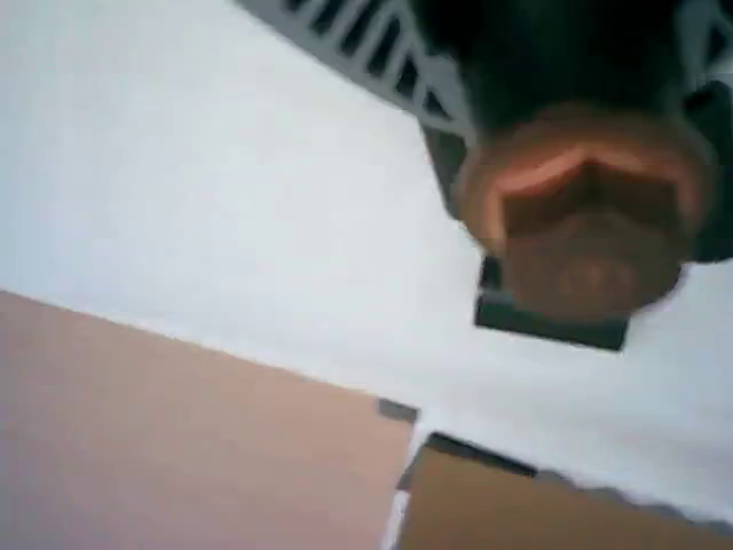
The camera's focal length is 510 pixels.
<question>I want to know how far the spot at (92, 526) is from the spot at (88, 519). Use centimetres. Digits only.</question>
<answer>0.3</answer>
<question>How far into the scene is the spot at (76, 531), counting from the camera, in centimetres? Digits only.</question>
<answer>19.1</answer>
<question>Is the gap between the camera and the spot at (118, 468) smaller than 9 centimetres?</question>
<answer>no</answer>
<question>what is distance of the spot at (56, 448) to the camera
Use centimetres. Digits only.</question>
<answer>20.6</answer>
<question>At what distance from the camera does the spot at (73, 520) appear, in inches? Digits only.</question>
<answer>7.6</answer>
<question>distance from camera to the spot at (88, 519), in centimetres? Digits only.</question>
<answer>19.3</answer>
